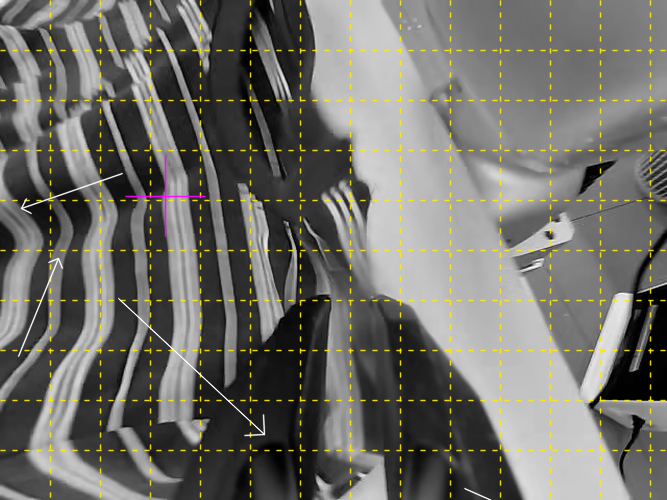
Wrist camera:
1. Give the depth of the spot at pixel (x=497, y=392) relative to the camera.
14.3 cm
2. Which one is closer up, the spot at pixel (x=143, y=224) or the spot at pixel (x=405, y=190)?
the spot at pixel (x=143, y=224)
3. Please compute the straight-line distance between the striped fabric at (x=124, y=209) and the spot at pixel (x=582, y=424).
23.3 cm
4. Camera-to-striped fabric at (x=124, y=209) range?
15.0 cm
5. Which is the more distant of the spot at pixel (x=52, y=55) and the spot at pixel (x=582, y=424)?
the spot at pixel (x=52, y=55)
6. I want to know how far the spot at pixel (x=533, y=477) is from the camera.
13.4 cm
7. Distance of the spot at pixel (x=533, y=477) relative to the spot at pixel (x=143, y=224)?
20.6 cm
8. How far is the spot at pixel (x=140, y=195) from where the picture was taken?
15.2 cm
